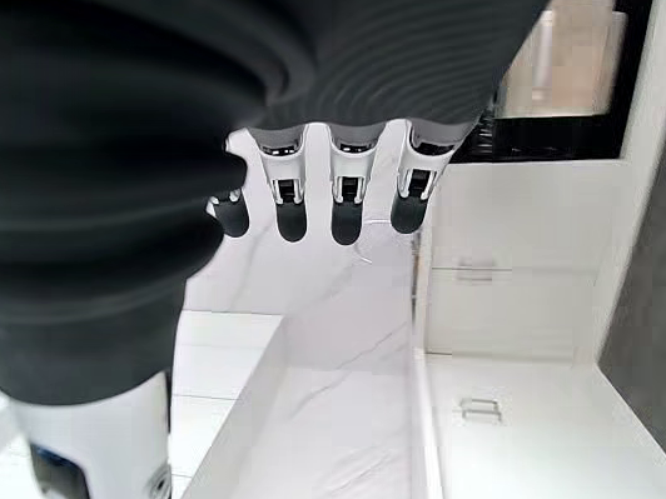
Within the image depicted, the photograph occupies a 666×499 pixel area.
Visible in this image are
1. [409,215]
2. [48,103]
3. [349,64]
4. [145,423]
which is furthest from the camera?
[409,215]

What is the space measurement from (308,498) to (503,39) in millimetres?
1511

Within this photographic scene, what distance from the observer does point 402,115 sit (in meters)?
0.086

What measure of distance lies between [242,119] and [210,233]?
0.066ft

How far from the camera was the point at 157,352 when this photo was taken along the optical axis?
104 millimetres

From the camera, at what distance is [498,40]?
0.077 meters

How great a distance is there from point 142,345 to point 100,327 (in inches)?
0.43

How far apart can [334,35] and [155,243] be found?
44 mm

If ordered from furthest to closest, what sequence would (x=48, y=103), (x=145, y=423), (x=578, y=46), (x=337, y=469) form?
(x=337, y=469)
(x=578, y=46)
(x=145, y=423)
(x=48, y=103)

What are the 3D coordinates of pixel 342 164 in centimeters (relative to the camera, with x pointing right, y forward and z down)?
(0.4, 17.8, -3.7)

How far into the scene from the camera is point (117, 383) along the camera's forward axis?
0.384 feet

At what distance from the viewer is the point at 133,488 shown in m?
0.137

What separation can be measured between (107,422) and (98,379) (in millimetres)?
22

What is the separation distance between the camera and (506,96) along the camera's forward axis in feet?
3.424

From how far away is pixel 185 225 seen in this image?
2.63 inches

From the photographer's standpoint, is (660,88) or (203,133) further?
(660,88)

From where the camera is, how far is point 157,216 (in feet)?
0.200

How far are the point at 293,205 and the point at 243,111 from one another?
13.5 cm

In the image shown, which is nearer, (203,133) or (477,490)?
(203,133)

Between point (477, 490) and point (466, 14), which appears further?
point (477, 490)

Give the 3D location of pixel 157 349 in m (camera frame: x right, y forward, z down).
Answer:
(-0.046, 0.099, 0.026)

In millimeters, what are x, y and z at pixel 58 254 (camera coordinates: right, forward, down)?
(-39, 55, 1)

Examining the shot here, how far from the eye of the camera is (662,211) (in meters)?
1.207
